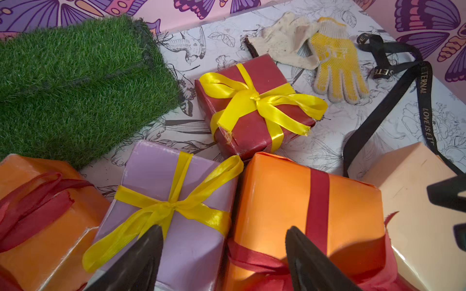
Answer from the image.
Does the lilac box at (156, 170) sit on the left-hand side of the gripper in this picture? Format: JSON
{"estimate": true}
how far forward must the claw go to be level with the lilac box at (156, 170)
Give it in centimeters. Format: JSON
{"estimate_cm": 9.4}
